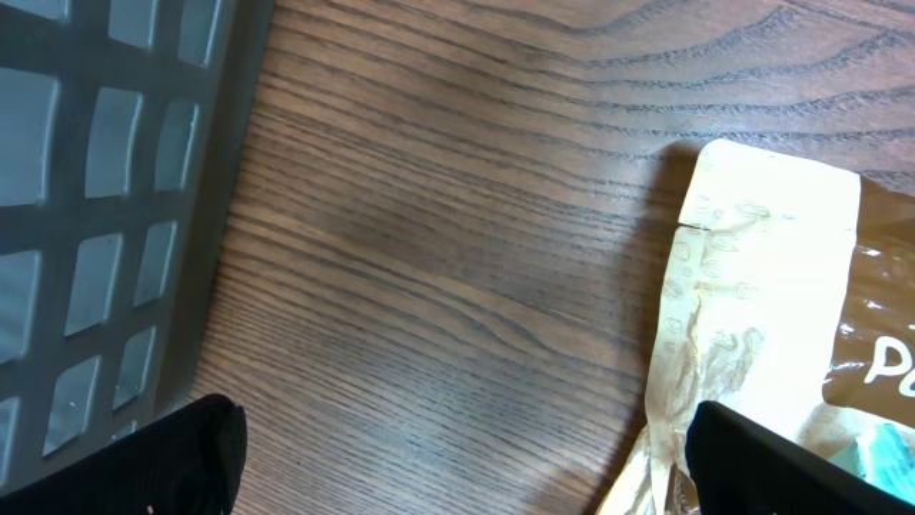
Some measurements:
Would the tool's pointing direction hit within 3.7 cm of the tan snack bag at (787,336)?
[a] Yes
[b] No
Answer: [b] No
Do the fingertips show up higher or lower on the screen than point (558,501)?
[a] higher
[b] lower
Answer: [a] higher
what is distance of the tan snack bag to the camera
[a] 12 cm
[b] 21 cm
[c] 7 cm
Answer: [a] 12 cm
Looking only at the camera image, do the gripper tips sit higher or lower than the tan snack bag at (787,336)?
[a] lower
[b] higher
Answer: [a] lower
